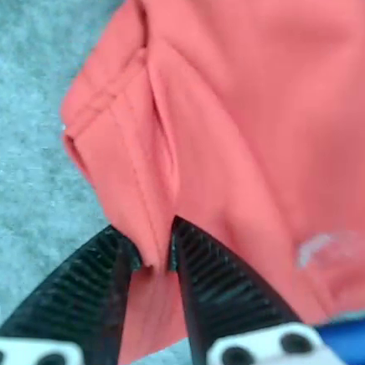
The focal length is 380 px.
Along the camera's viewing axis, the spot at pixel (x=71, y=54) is 127 millimeters out.
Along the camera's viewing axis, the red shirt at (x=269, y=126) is 138 millimeters out.
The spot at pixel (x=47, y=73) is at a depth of 130 millimeters.
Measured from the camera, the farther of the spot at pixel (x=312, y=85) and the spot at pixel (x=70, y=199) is the spot at pixel (x=70, y=199).
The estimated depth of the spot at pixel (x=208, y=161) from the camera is 139 millimeters.
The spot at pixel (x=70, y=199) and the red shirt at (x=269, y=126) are 83 millimeters apart.
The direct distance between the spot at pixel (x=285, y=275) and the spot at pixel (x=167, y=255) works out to 62 millimeters.
